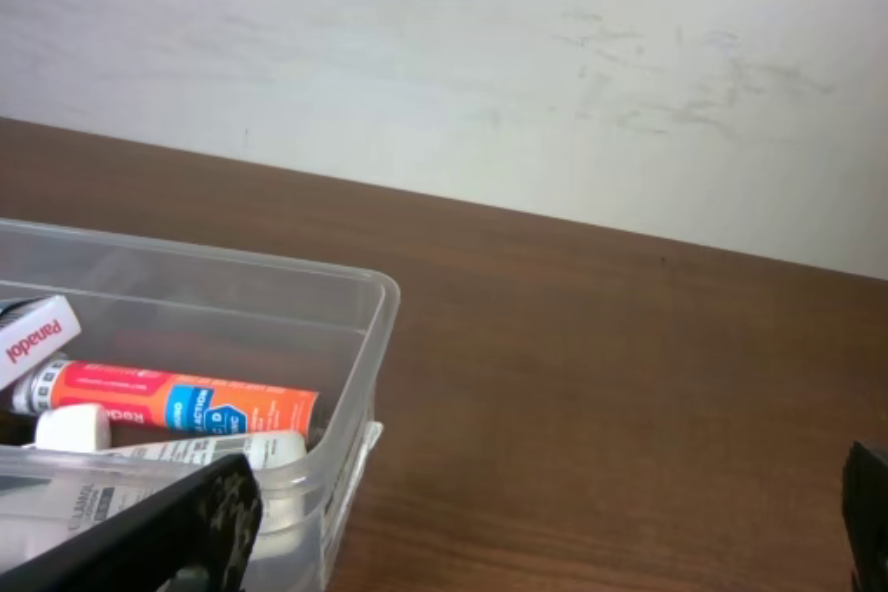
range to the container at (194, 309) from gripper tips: 25.6 centimeters
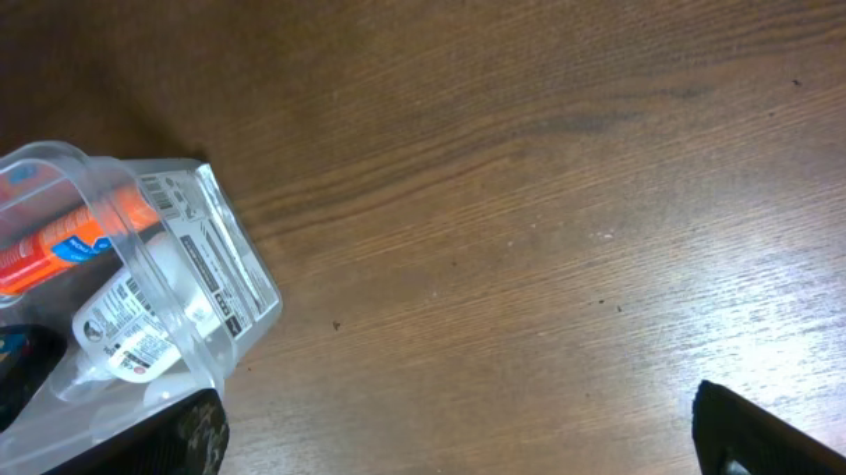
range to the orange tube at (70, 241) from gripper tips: 27.4 centimeters
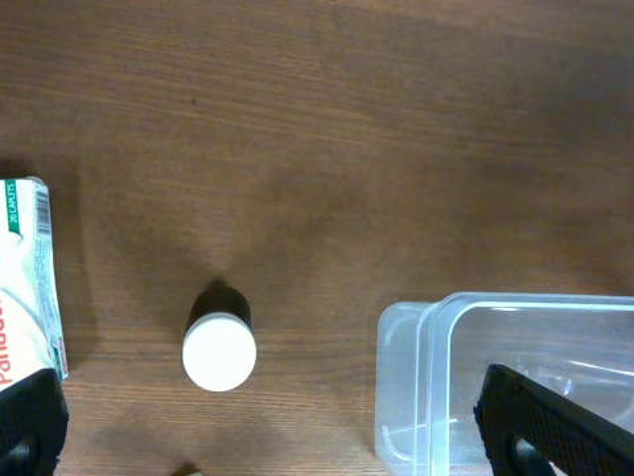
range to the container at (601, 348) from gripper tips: 34.4 centimeters
